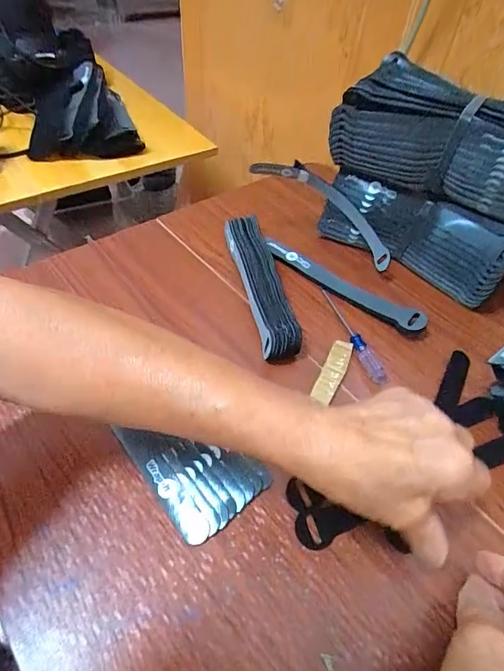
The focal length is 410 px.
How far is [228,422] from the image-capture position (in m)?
0.213

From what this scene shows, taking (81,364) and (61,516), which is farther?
(61,516)

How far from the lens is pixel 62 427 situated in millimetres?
322

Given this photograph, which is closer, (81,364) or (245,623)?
(81,364)

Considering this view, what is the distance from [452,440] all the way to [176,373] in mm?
153

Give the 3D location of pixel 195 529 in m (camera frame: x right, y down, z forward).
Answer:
(-0.039, 0.132, 0.282)

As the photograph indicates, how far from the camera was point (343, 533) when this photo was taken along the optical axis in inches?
11.30

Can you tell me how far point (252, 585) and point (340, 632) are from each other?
0.194 feet

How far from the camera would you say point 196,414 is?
216 mm

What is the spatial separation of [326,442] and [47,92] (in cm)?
75.4

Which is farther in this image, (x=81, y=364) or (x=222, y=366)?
(x=222, y=366)

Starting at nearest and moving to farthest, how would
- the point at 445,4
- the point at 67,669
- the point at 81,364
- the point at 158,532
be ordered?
1. the point at 81,364
2. the point at 67,669
3. the point at 158,532
4. the point at 445,4

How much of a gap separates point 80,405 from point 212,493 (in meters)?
0.124

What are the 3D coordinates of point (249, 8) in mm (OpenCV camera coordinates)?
(-4, -527, 662)

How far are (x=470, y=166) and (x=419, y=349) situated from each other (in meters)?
0.173

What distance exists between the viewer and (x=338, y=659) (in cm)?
24.3

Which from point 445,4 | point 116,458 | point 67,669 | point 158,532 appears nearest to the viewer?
point 67,669

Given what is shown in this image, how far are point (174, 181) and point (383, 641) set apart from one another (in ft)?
4.798

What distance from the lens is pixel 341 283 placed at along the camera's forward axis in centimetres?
44.3

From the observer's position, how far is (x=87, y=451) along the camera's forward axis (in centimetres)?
31.2

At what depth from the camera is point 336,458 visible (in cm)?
21.5

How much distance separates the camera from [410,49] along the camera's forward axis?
1.570ft

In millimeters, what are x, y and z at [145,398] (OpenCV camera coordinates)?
(-56, 33, 217)
